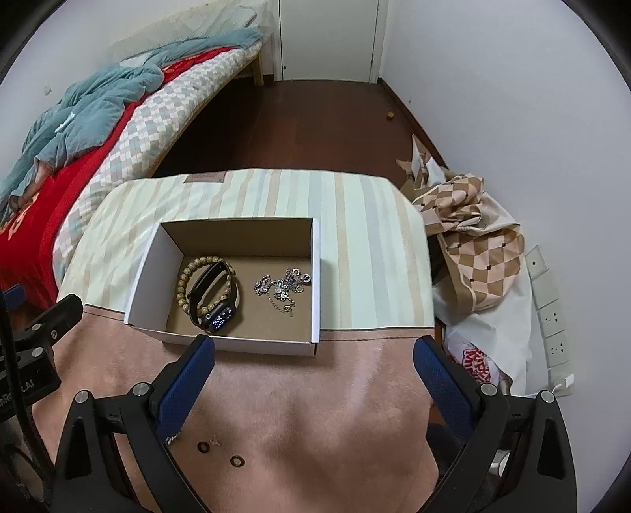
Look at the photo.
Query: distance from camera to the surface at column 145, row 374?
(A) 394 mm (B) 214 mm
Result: B
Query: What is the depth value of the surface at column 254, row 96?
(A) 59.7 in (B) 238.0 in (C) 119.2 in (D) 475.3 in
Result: A
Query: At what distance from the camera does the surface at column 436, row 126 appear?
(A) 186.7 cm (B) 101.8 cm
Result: B
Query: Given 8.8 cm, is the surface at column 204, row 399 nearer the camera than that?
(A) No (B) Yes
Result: A
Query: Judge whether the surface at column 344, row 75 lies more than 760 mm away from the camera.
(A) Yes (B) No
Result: A
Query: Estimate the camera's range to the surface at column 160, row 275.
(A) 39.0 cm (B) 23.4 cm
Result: B
